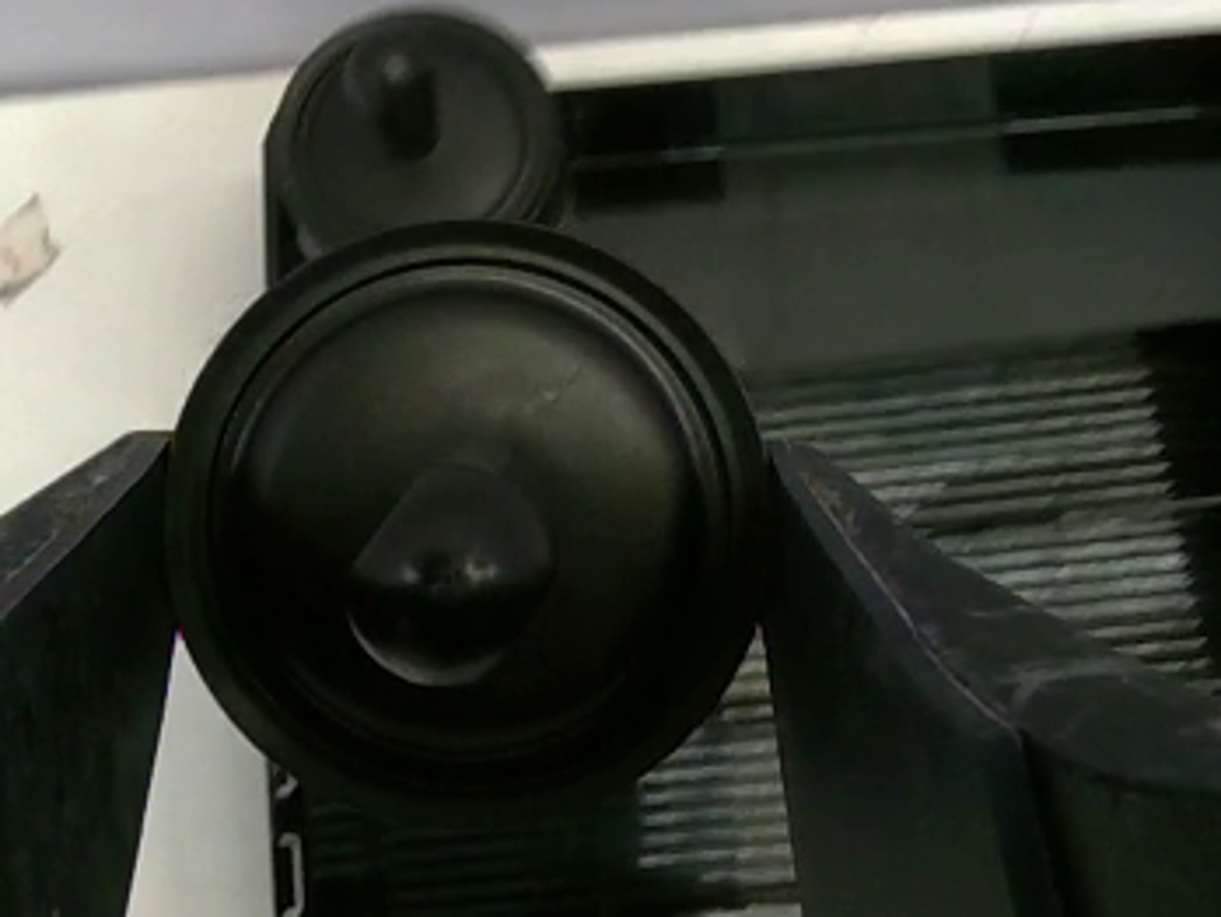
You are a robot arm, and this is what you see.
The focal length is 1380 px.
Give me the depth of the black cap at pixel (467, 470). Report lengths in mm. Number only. 121
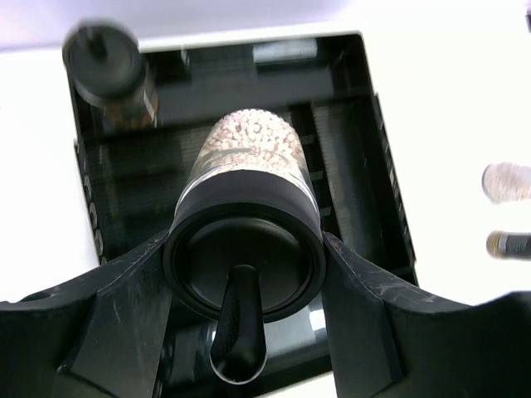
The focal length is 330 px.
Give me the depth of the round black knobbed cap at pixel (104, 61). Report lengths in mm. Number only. 264
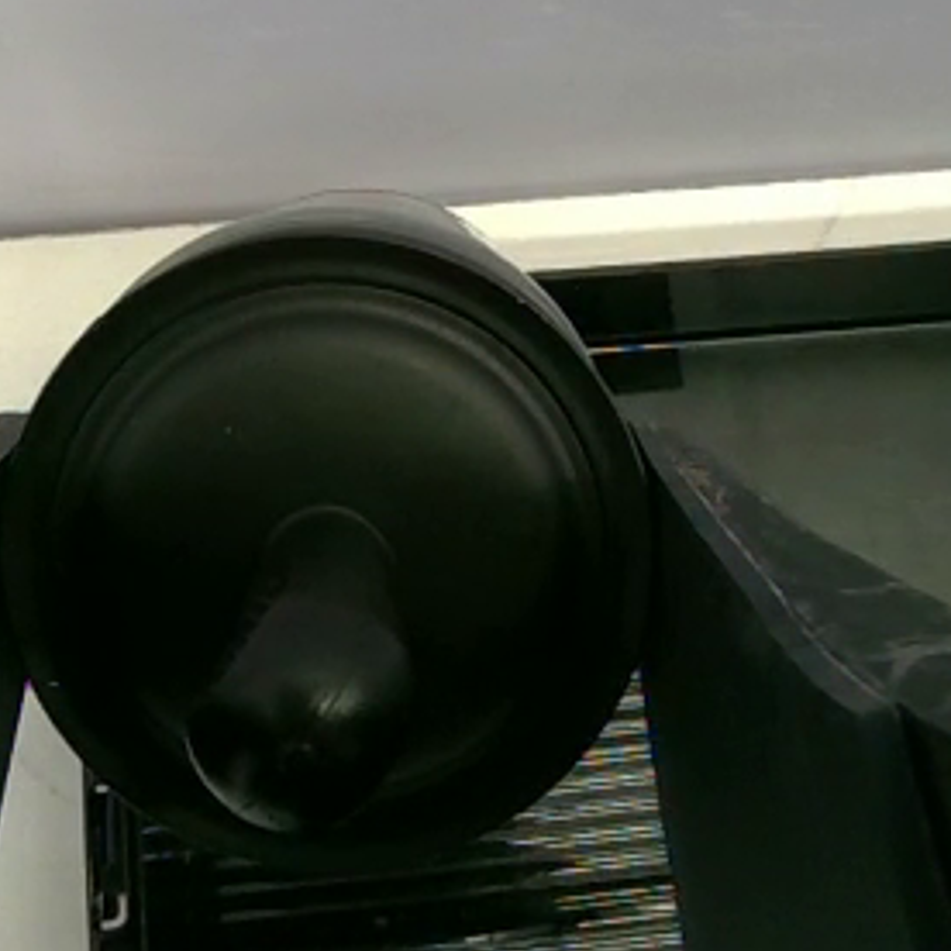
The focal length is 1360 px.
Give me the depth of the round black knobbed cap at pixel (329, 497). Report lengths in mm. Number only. 118
